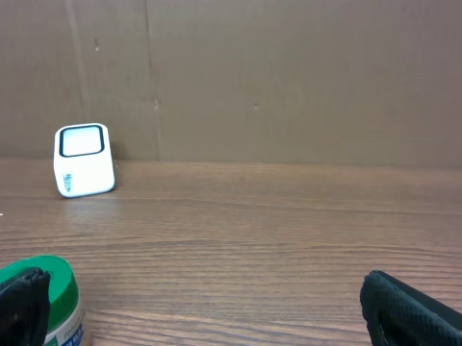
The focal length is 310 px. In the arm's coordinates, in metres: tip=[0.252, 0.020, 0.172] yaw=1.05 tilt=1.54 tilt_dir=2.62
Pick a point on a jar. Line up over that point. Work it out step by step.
Jar: at (66, 332)
Spot straight below the gripper: below the picture
Offset right in the picture ~ -0.111 m
Offset up in the picture ~ 0.084 m
Picture right, in the arm's axes = (cos(yaw), sin(yaw)) = (cos(1.05), sin(1.05)) = (0.498, 0.867)
Picture up, in the arm's axes = (-sin(yaw), cos(yaw)) = (-0.867, 0.498)
Move = offset right * picture right + offset up * picture up = -0.111 * (0.498, 0.867) + 0.084 * (-0.867, 0.498) = (-0.128, -0.054) m
Goal = tip + move = (0.252, 0.020) + (-0.128, -0.054) = (0.124, -0.034) m
Distance to move = sqrt((-0.128)**2 + (-0.054)**2) = 0.139 m
Already lined up (within 0.02 m)? 0.139 >= 0.02, so no
